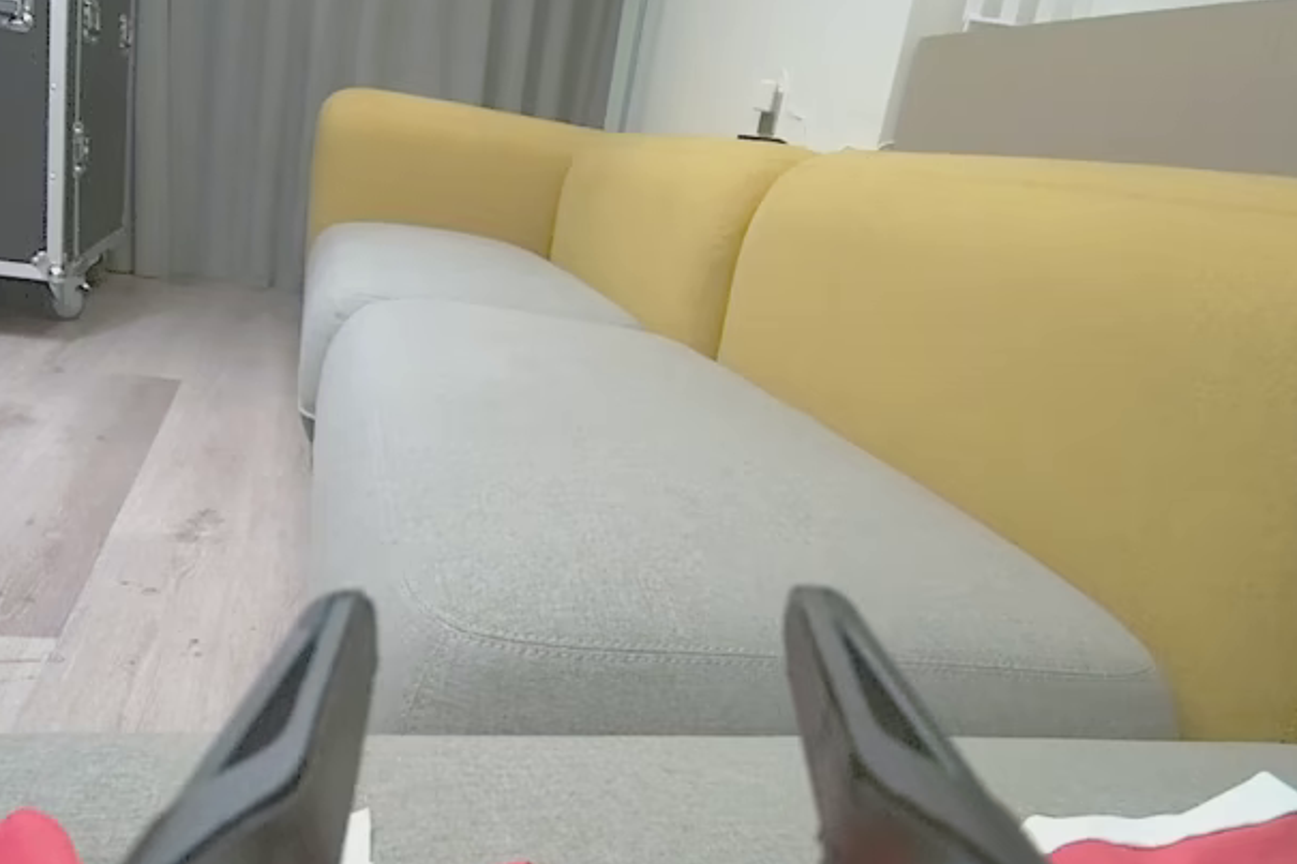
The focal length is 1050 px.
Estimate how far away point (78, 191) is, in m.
2.372
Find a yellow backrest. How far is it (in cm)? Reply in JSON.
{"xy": [1272, 389], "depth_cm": 72.6}
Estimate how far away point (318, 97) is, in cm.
322.8
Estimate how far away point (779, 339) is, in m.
1.461
